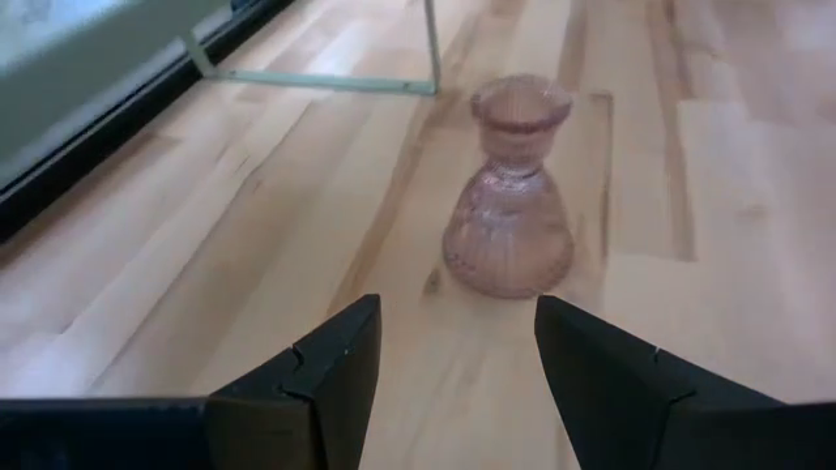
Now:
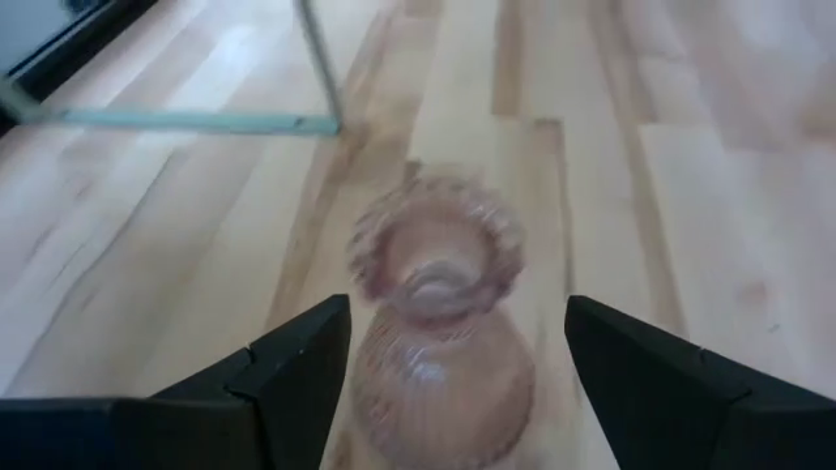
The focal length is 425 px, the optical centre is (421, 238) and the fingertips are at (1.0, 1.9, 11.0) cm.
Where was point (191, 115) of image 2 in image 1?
[324, 78]
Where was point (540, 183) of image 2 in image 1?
[590, 137]
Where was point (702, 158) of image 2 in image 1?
[727, 126]
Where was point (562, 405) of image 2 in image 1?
[592, 269]
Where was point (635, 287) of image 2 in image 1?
[657, 202]
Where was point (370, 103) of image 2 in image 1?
[460, 76]
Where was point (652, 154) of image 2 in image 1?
[686, 122]
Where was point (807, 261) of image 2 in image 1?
[803, 195]
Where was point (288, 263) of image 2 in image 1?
[394, 175]
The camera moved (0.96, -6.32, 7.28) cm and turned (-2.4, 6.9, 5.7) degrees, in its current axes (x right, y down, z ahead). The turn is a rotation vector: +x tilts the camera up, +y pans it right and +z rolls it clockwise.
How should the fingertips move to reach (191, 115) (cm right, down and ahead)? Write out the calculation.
In image 1: (324, 78)
Lens distortion: small
Without the rotation = (324, 78) rotated by (2.4, -6.9, -5.7) degrees = (249, 64)
Shift in x = 249 - 191 = 58 px
Pixels from centre = 249 - 421 = -172 px
Depth = (focal length * move right - pixels from centre * move ahead) / shift = (425 * 0.96 - (-172) * 7.28) / 58 = (408 - (-1252.16)) / 58 = 1660.16 / 58 = 28.6 cm
Right of the camera ~ -15.7 cm
Down from the camera ~ -8.4 cm
From the fingertips = (right, down, depth) - fingertips = (-15.7, -8.4, 28.6) - (1.0, 1.9, 11.0) = (-16.7, -10.3, 17.6) cm
Is that point where the fingertips would close? no
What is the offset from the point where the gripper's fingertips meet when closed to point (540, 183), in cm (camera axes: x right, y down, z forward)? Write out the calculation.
In image 1: (590, 137)
Lens distortion: small
Without the rotation = (590, 137) rotated by (2.4, -6.9, -5.7) degrees = (524, 109)
Shift in y = 109 - 183 = -74 px
Pixels from centre = 109 - 238 = -129 px
Depth = (focal length * move down - pixels from centre * move ahead) / shift = (425 * (-6.32) - (-129) * 7.28) / (-74) = (-2686 - (-939.12)) / (-74) = -1746.88 / (-74) = 23.6 cm
Right of the camera = (x - centre x) * depth / focal length = (540 - 421) * 23.6 / 425 = 6.6 cm
Down from the camera = (y - centre y) * depth / focal length = (183 - 238) * 23.6 / 425 = -3.1 cm
From the fingertips = (right, down, depth) - fingertips = (6.6, -3.1, 23.6) - (1.0, 1.9, 11.0) = (5.6, -5.0, 12.6) cm
Is that point where the fingertips would close? no
